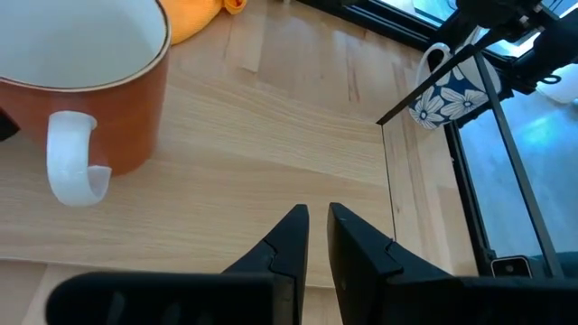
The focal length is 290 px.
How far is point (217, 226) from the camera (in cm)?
24.4
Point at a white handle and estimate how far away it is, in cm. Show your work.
Pixel: (79, 181)
Edge pixels: (79, 113), (79, 206)
Span in pixels = 206 - 113 = 93 px
True span ≈ 4.6 cm
Distance = focal length × true span / span in pixels = 290 × 4.6 / 93 = 14.3 cm
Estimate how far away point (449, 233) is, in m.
0.399
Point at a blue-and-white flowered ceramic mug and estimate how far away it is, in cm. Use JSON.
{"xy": [456, 95], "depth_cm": 40.7}
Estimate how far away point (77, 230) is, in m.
0.206
